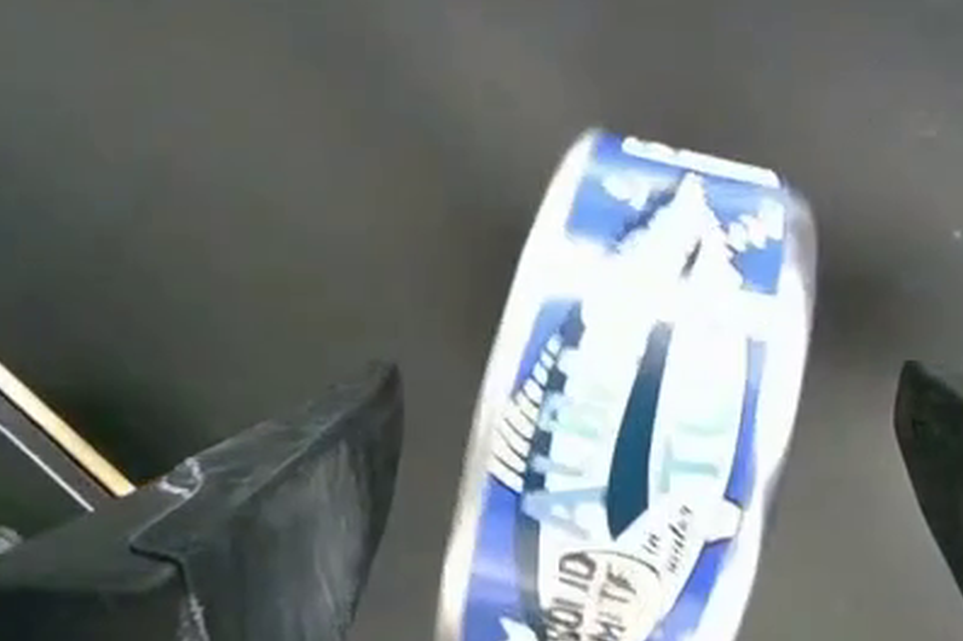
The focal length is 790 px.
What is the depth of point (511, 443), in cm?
8.4
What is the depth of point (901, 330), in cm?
16.0
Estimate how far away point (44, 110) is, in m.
0.185
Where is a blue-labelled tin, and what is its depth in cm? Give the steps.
Pixel: (635, 407)
Opposite edges: (486, 389), (779, 463)
Span in the image = √((779 - 486)² + (463 - 389)²) = 302 px
True span ≈ 3.2 cm
Depth = focal length × true span / span in the image = 790 × 3.2 / 302 = 8.4 cm
